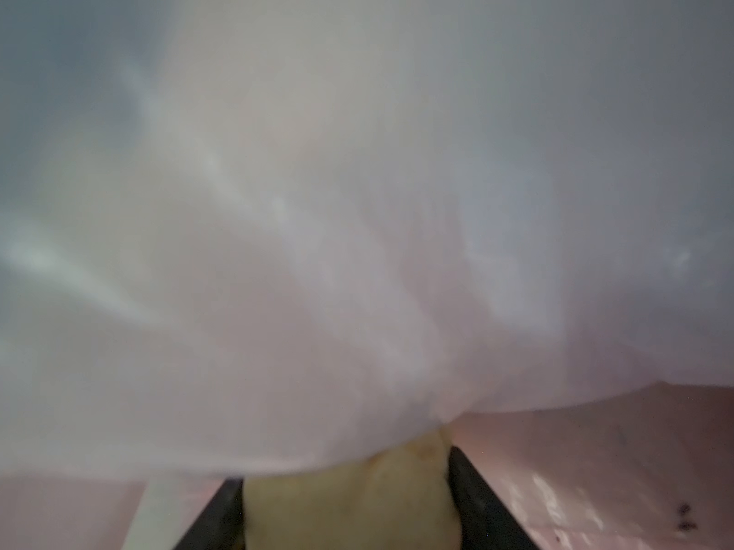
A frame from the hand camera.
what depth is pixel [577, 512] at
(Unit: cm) 10.5
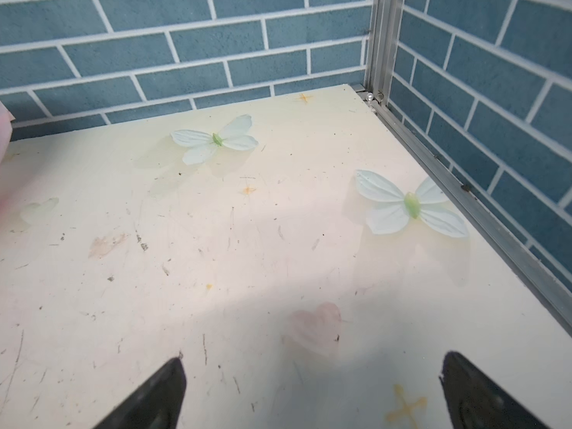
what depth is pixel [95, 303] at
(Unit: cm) 20.7
